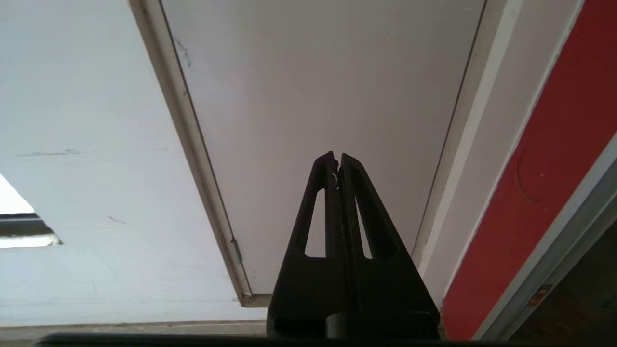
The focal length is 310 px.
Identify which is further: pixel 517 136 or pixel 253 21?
pixel 517 136

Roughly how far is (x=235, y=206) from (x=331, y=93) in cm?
37.4

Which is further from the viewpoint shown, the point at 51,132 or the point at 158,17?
the point at 51,132

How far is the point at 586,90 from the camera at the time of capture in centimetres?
45.6

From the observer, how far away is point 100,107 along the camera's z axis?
1.865 ft

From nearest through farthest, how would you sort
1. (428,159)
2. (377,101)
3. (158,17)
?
(158,17), (377,101), (428,159)

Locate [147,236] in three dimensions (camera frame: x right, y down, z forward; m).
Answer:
(-0.414, 0.160, 0.805)

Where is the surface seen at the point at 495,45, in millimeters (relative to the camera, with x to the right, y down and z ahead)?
(313, -218, 521)

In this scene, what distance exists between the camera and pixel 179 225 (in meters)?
0.778

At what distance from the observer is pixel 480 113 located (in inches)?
23.01

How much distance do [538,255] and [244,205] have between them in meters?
0.617

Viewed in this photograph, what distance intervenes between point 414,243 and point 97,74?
0.828m

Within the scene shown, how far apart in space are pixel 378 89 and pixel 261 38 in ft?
0.749

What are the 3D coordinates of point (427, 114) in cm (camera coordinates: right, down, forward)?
(23.7, -12.0, 61.9)

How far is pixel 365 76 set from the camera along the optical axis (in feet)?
1.862

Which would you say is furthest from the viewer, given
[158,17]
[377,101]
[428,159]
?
[428,159]

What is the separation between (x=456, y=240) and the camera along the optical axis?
2.663 feet

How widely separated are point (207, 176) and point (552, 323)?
89.3cm

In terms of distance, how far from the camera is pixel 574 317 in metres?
0.722

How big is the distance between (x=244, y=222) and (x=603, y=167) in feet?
2.320

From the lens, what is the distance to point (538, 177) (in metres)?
0.560

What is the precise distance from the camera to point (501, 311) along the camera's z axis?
0.688 m
